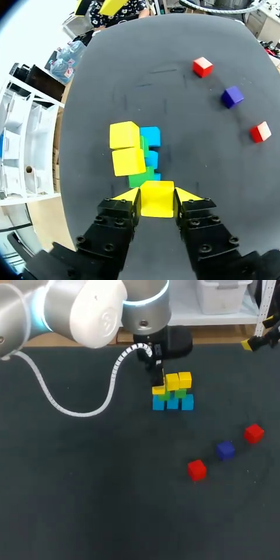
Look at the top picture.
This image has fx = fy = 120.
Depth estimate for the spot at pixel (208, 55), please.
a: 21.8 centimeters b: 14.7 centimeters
a
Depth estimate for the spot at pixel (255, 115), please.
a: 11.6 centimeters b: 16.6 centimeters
b
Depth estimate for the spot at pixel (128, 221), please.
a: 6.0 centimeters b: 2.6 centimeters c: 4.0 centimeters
a
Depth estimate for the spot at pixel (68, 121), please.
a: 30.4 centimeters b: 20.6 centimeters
a
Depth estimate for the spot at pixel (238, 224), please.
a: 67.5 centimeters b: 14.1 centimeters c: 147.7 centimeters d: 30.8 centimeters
b
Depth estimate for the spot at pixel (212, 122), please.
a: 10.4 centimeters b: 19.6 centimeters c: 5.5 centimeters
b
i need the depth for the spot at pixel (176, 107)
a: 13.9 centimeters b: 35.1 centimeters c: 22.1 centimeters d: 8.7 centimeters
c
